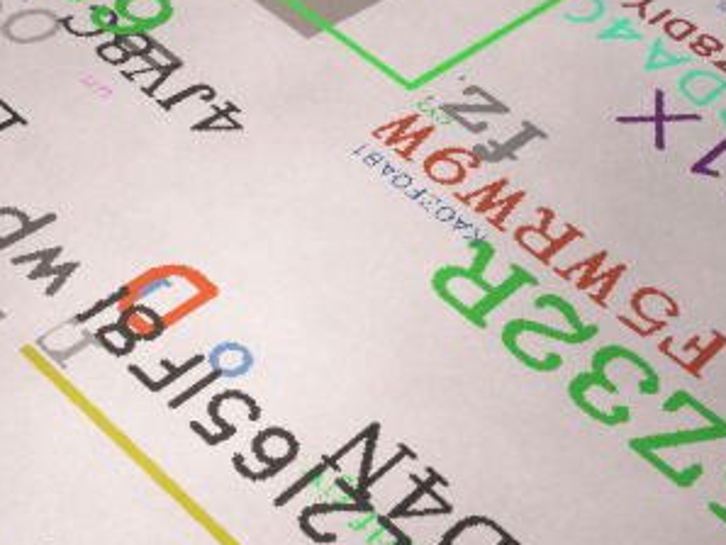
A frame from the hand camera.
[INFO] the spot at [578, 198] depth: 24cm.
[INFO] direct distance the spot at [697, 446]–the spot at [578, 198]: 5cm.
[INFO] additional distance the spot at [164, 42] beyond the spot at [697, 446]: 4cm.
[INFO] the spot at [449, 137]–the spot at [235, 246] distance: 5cm.
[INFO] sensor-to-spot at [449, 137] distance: 24cm.
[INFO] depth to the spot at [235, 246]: 22cm.
